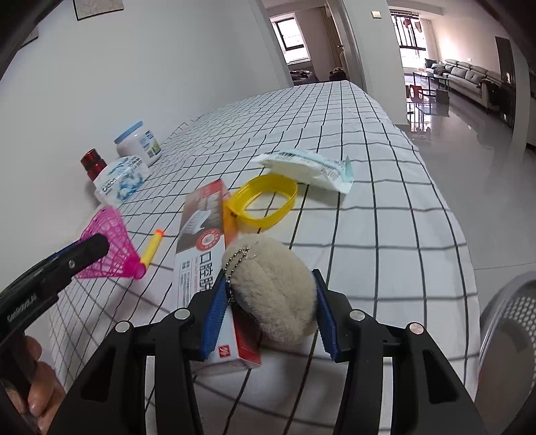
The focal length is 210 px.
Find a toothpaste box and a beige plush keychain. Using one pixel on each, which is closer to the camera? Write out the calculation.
Toothpaste box: pixel (209, 228), depth ≈ 18.2 cm
Beige plush keychain: pixel (272, 284), depth ≈ 9.1 cm
Comparison: 9.1 < 18.2
Closer to the camera: beige plush keychain
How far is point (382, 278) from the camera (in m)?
0.135
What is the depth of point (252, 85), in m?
1.602
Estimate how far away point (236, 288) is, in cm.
9.6
